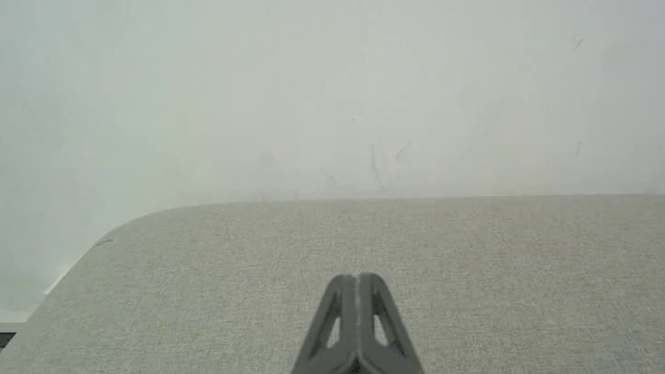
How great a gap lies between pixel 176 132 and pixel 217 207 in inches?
6.58

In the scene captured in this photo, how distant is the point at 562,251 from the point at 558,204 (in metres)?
0.093

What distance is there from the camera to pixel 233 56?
556 millimetres

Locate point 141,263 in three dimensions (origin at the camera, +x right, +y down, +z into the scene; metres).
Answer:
(-0.167, 0.068, 0.410)

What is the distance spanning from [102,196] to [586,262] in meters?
0.626

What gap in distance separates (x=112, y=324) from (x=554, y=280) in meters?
0.323

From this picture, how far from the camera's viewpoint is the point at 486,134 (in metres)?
0.571

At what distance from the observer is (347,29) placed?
0.527 m

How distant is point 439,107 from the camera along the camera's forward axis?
0.560 metres

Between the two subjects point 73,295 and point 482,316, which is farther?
point 73,295

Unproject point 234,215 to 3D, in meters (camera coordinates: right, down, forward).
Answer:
(-0.098, 0.029, 0.467)

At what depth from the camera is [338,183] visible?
62.8 centimetres

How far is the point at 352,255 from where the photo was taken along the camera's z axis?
368mm

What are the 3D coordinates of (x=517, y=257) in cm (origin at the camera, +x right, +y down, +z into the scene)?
(14.4, 5.5, 34.3)

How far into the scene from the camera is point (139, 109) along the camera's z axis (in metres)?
0.602

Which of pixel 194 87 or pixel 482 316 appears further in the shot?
pixel 194 87

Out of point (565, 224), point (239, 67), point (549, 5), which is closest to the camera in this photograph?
point (565, 224)

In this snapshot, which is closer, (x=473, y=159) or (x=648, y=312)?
(x=648, y=312)

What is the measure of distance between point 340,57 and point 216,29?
14.2 cm

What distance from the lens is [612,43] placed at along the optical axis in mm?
501

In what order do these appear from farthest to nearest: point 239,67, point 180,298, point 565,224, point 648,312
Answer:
1. point 239,67
2. point 565,224
3. point 180,298
4. point 648,312

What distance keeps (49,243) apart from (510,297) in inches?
27.84

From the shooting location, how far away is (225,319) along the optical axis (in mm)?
321
